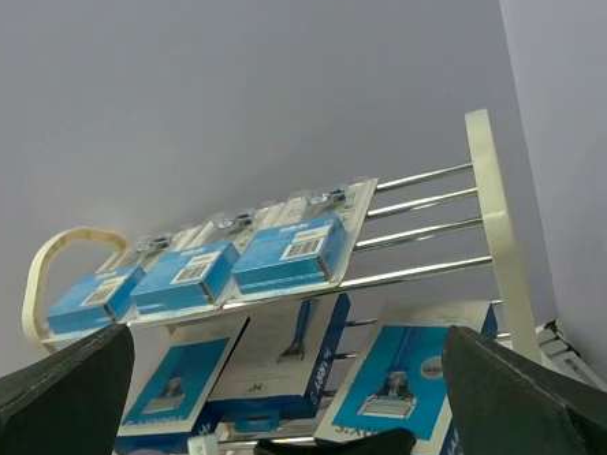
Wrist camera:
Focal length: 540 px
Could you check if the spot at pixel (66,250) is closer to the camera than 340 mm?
no
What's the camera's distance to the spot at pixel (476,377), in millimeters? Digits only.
118
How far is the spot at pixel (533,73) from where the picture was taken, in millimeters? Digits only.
624
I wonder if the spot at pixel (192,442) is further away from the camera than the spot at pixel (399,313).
no
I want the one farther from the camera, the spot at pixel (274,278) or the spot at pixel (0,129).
spot at pixel (0,129)
